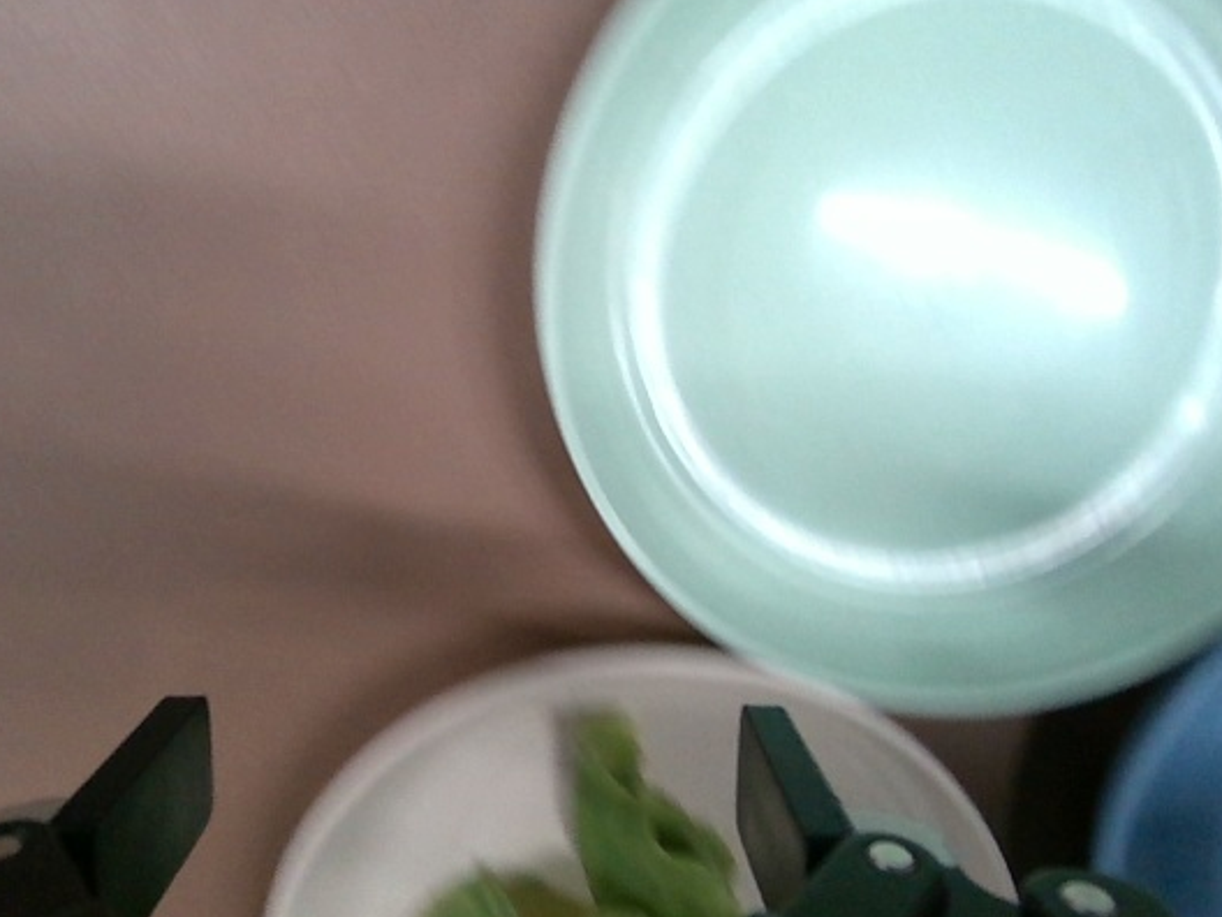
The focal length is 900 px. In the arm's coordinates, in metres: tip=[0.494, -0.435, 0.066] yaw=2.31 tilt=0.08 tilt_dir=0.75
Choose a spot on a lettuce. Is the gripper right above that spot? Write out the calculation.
Lettuce: pixel (651, 862)
Where the gripper would land: (493, 600)
Error right in the image ≈ 0.040 m
Error up in the image ≈ -0.066 m
Image right, in the arm's axes = (cos(yaw), sin(yaw)) = (cos(2.31), sin(2.31)) = (-0.674, 0.739)
Image up, in the arm's axes = (-sin(yaw), cos(yaw)) = (-0.739, -0.674)
Move = error right × image right + error up × image up = 0.040 × (-0.674, 0.739) + (-0.066) × (-0.739, -0.674) = (0.022, 0.074) m
Goal = tip + move = (0.494, -0.435) + (0.022, 0.074) = (0.516, -0.361) m
Length of the move = √(0.022² + 0.074²) = 0.077 m
Lined up (within 0.02 m)? 0.077 ≥ 0.02, so no
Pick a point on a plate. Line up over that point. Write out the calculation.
Plate: pixel (373, 837)
Where the gripper would land: (493, 600)
Error right in the image ≈ -0.032 m
Error up in the image ≈ -0.060 m
Image right, in the arm's axes = (cos(yaw), sin(yaw)) = (cos(2.31), sin(2.31)) = (-0.674, 0.739)
Image up, in the arm's axes = (-sin(yaw), cos(yaw)) = (-0.739, -0.674)
Move = error right × image right + error up × image up = -0.032 × (-0.674, 0.739) + (-0.060) × (-0.739, -0.674) = (0.066, 0.017) m
Goal = tip + move = (0.494, -0.435) + (0.066, 0.017) = (0.560, -0.418) m
Length of the move = √(0.066² + 0.017²) = 0.068 m
Already lined up (within 0.02 m)? 0.068 ≥ 0.02, so no
